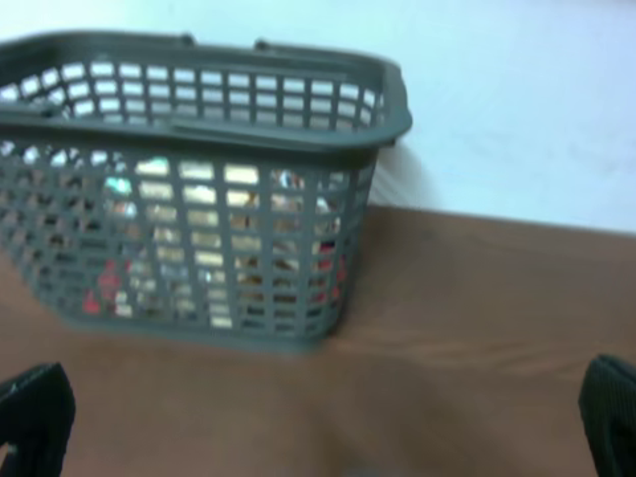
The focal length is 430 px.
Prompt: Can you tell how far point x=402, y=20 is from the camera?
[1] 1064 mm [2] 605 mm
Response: [2]

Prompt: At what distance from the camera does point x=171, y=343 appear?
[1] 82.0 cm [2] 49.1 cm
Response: [2]

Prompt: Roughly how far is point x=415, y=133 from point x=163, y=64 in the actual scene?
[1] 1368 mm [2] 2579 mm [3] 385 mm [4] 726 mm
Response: [3]

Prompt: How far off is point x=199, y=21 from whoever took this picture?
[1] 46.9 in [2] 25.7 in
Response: [2]

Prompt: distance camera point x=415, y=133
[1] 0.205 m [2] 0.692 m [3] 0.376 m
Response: [2]

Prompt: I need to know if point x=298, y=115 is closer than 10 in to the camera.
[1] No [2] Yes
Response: [1]

